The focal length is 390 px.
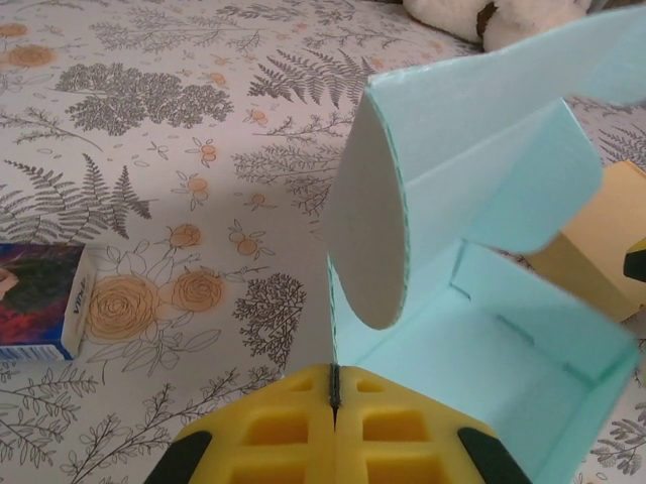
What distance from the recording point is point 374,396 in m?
0.074

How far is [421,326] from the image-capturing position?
0.243 metres

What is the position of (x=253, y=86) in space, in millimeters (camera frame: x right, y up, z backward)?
(-66, 142, -355)

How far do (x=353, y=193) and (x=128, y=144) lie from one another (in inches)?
9.77

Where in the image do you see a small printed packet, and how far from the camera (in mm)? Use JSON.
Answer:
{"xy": [35, 304], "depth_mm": 174}

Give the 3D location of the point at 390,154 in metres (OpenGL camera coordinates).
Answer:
(0.012, 0.017, -0.074)

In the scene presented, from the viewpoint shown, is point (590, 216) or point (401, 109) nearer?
point (401, 109)

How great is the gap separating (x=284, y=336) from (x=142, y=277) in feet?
0.286

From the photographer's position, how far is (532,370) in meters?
0.233

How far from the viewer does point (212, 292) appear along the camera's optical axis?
22.9 cm

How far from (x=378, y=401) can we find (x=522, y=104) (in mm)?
104

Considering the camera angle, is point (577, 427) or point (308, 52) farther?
point (308, 52)

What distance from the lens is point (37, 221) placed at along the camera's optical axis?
22.8cm

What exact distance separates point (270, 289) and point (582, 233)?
223 millimetres

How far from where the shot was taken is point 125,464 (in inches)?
6.74

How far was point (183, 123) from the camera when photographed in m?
0.305

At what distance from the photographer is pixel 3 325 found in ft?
0.549
